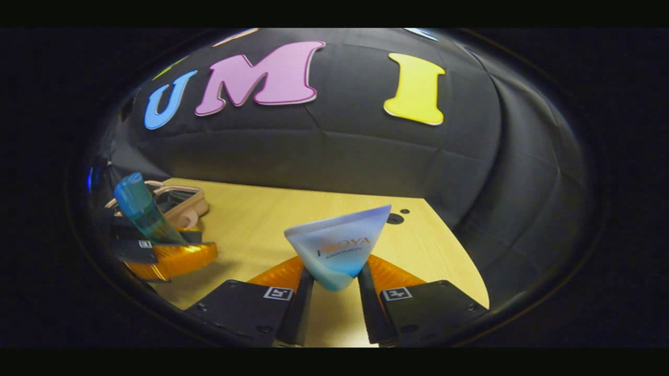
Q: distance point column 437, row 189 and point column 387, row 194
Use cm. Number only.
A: 18.5
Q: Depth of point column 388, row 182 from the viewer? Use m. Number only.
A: 0.444
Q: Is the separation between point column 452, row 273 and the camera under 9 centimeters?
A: No
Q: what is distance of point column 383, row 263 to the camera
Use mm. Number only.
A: 116
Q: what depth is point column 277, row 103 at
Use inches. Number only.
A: 11.4
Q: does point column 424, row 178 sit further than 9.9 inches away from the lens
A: Yes
